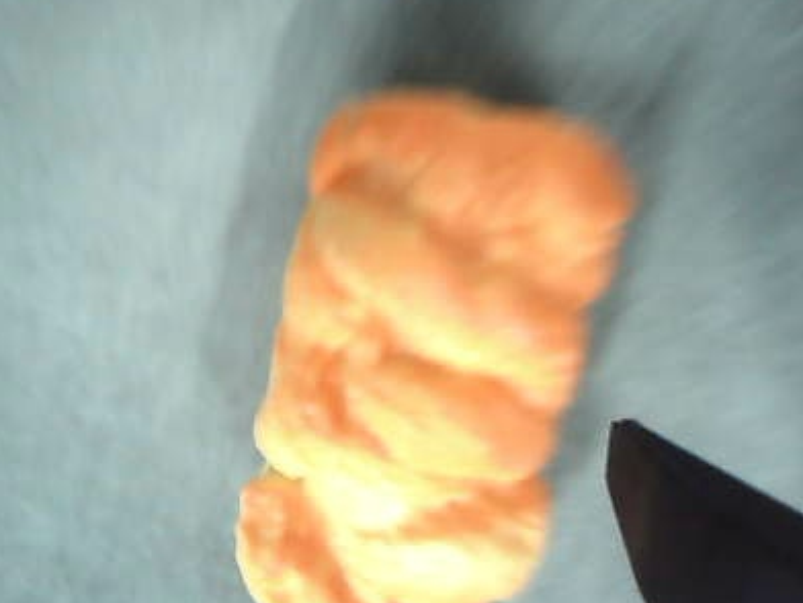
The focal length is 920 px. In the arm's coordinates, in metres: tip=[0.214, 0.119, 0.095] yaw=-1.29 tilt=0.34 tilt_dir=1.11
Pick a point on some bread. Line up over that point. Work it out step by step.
Bread: at (435, 368)
Spot straight below the gripper: (329, 369)
Error right in the image ≈ 0.018 m
Error up in the image ≈ 0.002 m
Image right, in the arm's axes = (cos(yaw), sin(yaw)) = (cos(-1.29), sin(-1.29)) = (0.277, -0.961)
Image up, in the arm's axes = (-sin(yaw), cos(yaw)) = (0.961, 0.277)
Move = error right * image right + error up * image up = 0.018 * (0.277, -0.961) + 0.002 * (0.961, 0.277) = (0.007, -0.017) m
New position = tip + move = (0.214, 0.119) + (0.007, -0.017) = (0.221, 0.102) m
Length of the move = sqrt(0.007^2 + (-0.017)^2) = 0.018 m
Already lined up (within 0.02 m)? 0.018 < 0.02, so yes
